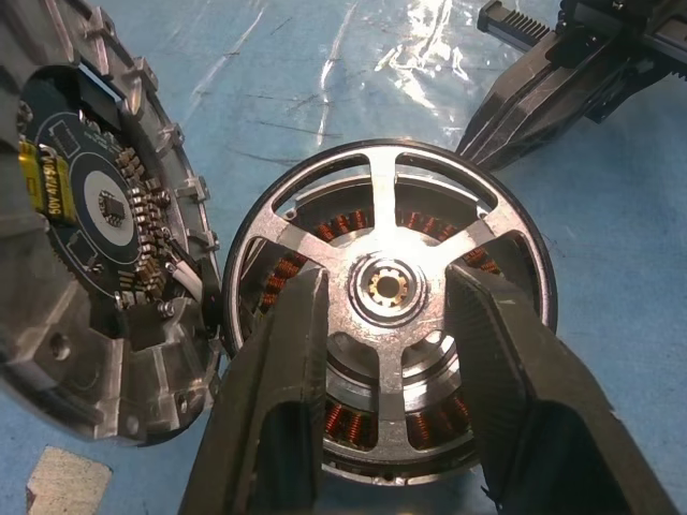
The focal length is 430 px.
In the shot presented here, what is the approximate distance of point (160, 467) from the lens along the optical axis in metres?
0.130

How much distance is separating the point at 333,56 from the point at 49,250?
0.214 meters

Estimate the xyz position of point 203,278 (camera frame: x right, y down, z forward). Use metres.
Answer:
(-0.037, 0.005, 0.112)

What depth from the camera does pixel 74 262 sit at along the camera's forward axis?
0.078 meters

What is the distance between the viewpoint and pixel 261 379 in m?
0.064

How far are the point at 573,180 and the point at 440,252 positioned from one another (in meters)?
0.122

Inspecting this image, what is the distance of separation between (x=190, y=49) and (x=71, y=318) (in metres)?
0.235

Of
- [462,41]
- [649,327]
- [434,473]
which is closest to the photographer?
[434,473]

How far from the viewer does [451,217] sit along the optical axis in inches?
4.44

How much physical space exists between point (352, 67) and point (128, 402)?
215 mm

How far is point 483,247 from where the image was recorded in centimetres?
10.7

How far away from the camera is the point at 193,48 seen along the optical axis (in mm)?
255

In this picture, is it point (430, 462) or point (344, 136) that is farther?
point (344, 136)

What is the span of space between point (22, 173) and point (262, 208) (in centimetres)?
5.3

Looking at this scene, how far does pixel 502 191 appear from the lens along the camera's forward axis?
107mm

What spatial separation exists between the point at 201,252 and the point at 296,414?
72 mm

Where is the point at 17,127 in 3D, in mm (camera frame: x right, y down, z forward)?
(-57, -23, 73)

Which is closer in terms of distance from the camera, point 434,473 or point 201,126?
point 434,473

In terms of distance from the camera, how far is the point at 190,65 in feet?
0.806

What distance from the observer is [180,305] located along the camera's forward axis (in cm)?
10.4

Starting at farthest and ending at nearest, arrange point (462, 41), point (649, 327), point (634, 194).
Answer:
point (462, 41), point (634, 194), point (649, 327)

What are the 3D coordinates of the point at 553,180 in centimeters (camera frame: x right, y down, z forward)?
(9.4, -3.5, 19.0)

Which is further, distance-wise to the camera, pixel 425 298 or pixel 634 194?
pixel 634 194
